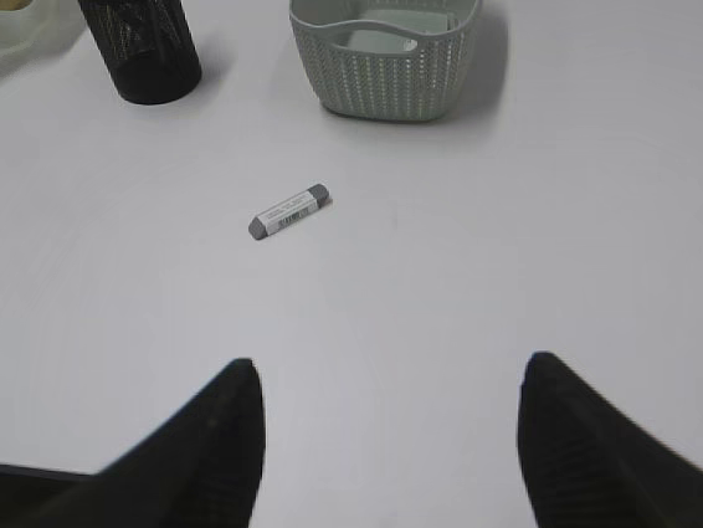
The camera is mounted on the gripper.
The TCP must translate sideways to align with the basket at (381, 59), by 0.2 centimeters left.
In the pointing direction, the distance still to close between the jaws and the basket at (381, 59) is 38.9 centimeters.
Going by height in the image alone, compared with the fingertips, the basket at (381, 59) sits higher.
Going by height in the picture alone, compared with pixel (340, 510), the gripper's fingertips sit higher.
